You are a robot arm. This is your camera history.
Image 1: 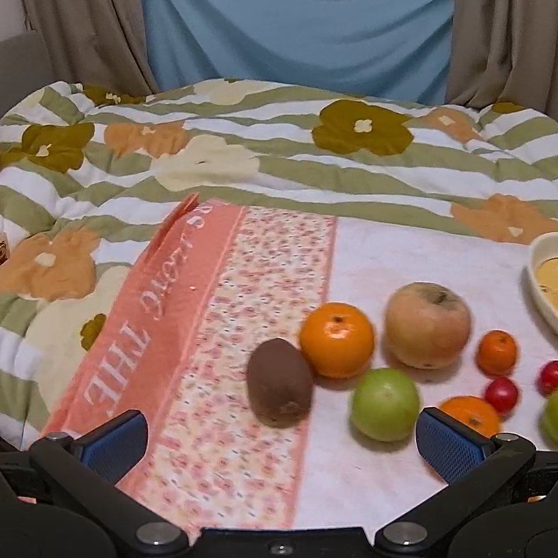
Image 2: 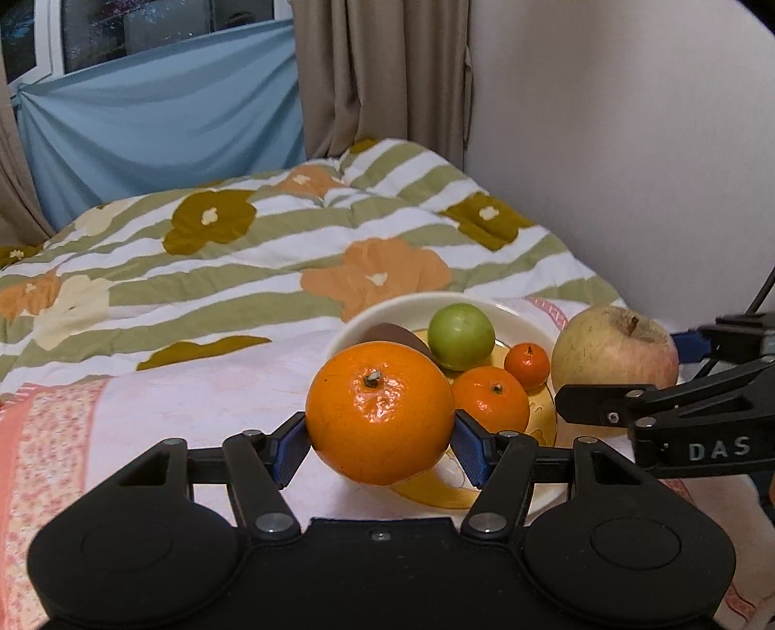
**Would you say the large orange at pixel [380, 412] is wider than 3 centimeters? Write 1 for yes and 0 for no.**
1

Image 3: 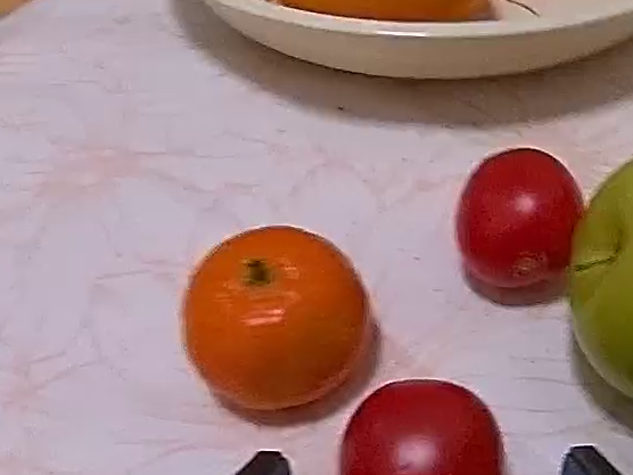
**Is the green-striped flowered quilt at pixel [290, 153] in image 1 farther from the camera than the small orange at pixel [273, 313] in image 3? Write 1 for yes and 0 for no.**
1

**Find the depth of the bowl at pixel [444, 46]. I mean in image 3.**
20.4 centimeters

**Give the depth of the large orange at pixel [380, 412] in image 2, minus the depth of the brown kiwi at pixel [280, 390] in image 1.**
-16.5 centimeters

